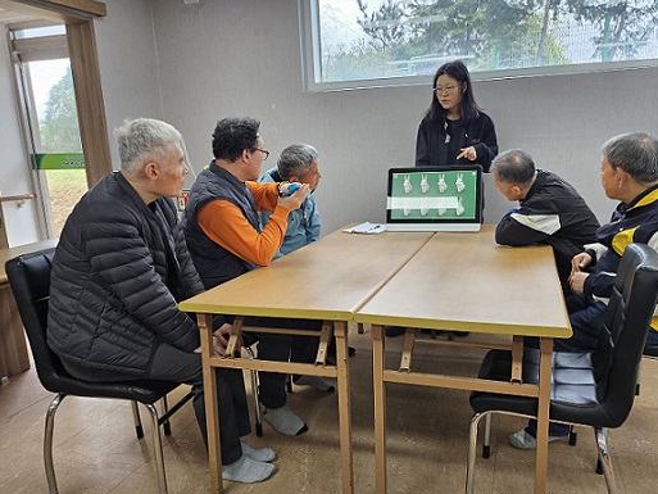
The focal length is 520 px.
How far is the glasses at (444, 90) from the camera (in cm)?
316.4
